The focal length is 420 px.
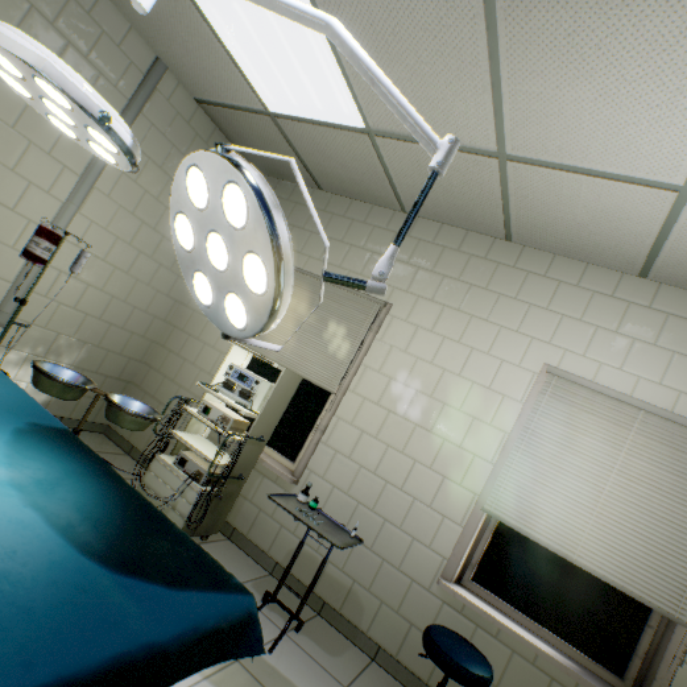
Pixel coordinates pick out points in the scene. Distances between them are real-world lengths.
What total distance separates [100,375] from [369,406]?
2.77 metres

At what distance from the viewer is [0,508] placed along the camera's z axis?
3.52 ft

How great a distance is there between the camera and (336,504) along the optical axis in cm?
333

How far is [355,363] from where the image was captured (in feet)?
12.0

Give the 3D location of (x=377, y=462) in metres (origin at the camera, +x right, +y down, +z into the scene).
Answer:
(0.28, 0.95, 3.31)

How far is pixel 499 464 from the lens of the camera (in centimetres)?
293

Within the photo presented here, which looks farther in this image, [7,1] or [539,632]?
[7,1]

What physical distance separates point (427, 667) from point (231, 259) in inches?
116

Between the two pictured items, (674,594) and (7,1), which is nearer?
(674,594)

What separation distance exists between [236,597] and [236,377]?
235cm

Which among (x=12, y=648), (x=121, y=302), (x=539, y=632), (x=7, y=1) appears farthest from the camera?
(x=121, y=302)

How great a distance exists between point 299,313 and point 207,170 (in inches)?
106

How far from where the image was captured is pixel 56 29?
10.4ft

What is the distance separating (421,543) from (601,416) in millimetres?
1555

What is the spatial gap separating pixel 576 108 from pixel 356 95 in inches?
54.5

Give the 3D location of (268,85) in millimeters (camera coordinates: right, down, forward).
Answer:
(-539, -1894, 3251)

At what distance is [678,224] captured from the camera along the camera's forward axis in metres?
2.34

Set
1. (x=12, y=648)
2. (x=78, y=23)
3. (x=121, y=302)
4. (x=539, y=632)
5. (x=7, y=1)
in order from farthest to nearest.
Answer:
(x=121, y=302)
(x=78, y=23)
(x=7, y=1)
(x=539, y=632)
(x=12, y=648)

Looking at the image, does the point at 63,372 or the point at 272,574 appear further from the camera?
the point at 272,574

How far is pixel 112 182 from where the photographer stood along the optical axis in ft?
12.5

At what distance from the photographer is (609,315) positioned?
2978 mm

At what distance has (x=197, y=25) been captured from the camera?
10.0 feet

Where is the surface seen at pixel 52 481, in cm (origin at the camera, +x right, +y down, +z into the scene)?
(-89, 43, 133)
